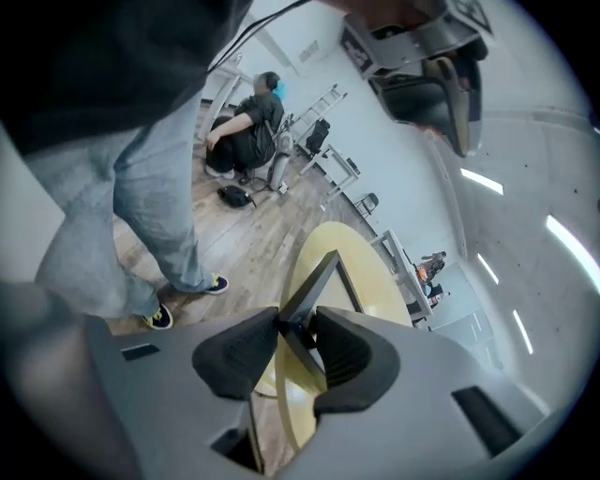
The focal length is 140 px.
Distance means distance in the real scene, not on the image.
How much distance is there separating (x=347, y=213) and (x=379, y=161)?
1.839 m

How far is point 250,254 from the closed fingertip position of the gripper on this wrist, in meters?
0.961

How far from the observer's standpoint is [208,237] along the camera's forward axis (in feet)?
2.740

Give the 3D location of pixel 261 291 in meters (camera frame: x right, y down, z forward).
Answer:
(-0.247, 0.359, 0.917)

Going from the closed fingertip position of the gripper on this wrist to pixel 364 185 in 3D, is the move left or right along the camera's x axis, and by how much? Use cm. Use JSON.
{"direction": "right", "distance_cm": 197.9}

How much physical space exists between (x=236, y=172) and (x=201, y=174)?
0.393m

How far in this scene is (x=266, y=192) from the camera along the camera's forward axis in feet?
5.015

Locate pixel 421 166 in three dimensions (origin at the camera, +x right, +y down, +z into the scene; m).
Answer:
(3.492, -2.026, 3.003)

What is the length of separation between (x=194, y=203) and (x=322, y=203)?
2118mm

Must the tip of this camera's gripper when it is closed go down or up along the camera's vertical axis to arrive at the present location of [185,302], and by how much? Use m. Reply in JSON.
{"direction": "down", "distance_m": 0.276}

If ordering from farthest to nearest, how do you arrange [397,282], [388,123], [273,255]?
[388,123], [273,255], [397,282]

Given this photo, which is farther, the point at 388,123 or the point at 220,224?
the point at 388,123

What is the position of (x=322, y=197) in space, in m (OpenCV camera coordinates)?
(0.508, -0.816, 2.754)

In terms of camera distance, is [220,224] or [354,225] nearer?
[220,224]

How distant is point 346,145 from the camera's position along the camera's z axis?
3.424 m

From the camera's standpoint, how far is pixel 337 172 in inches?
151.41

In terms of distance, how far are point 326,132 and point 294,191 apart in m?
2.420

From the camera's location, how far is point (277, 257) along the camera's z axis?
115.8 centimetres

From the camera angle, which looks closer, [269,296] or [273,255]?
[269,296]

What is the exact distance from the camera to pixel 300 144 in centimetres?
363.8

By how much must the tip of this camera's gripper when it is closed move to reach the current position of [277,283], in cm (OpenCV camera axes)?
(-14.0, 28.9, 93.2)

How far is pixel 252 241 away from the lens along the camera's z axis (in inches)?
42.25

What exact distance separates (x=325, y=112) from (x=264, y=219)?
11.689 feet

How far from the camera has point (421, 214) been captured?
363.8 cm

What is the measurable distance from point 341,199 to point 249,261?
347.1cm

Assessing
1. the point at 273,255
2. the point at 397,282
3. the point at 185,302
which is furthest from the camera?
the point at 273,255

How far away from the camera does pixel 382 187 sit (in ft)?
12.194
